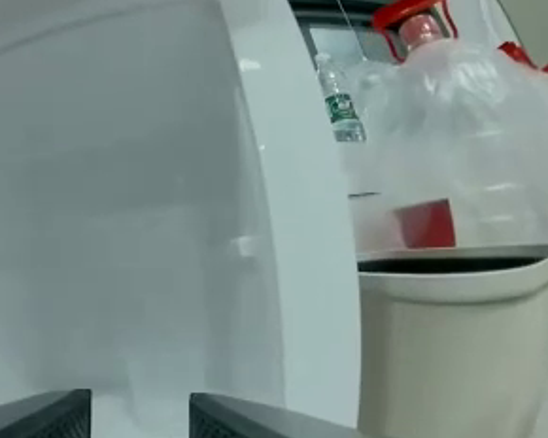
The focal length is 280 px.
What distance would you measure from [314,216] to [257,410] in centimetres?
8.4

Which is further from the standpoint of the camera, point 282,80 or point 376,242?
point 376,242

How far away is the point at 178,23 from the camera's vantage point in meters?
0.147

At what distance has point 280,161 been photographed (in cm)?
14.4

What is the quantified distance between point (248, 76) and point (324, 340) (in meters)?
0.125

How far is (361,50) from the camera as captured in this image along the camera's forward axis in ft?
3.601

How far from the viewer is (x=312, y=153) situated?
14.7cm

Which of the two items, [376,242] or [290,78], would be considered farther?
[376,242]

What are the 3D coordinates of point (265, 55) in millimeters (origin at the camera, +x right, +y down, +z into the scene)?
(1, -78, 137)

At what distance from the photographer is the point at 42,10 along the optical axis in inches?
4.31

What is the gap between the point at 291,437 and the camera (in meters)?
0.070

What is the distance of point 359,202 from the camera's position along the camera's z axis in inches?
19.44

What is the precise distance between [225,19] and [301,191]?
9.5 centimetres

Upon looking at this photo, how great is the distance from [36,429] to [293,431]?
7.5 cm

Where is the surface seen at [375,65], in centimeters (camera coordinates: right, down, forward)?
(16.6, -22.9, 45.0)

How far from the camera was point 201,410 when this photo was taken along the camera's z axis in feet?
0.275

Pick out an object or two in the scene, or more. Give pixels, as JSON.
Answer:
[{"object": "white cabinet panel", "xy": [70, 202]}]
